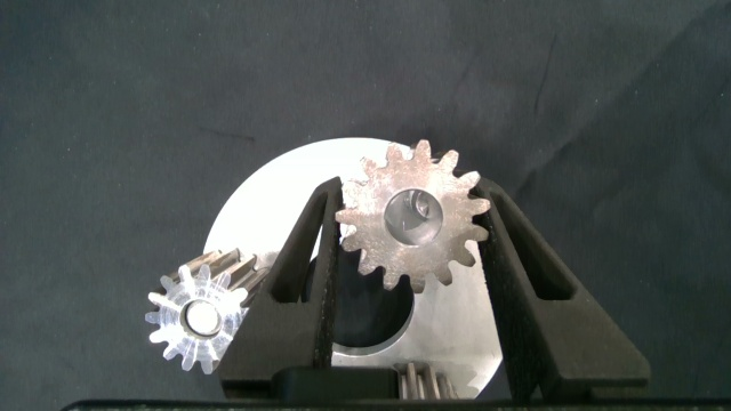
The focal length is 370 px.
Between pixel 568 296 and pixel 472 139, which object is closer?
pixel 568 296

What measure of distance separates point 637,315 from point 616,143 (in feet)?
0.250

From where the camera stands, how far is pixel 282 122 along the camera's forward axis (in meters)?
0.159

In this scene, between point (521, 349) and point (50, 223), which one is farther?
point (50, 223)

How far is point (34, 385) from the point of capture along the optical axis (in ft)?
0.587

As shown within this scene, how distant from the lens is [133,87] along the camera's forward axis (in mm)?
160

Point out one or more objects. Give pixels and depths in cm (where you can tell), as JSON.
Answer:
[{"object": "silvery planetary gear", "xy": [414, 217]}, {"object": "white carrier disc", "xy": [280, 187], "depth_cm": 15.4}, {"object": "white carrier pin", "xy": [201, 317], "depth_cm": 13.7}]

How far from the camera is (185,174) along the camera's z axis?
0.536ft

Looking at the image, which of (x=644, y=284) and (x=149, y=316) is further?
(x=644, y=284)

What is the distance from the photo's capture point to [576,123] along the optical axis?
0.153 meters

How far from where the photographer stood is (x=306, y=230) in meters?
0.097

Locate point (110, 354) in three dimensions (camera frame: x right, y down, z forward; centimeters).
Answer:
(-12.4, 7.1, 17.5)

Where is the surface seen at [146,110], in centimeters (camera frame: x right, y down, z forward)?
(-9.8, -4.2, 16.1)

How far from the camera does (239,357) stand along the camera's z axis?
66 millimetres

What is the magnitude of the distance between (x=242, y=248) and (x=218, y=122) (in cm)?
5.5

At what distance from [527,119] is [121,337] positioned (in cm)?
20.9

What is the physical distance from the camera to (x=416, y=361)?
15.6 centimetres

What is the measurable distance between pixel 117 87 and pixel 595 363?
195 mm
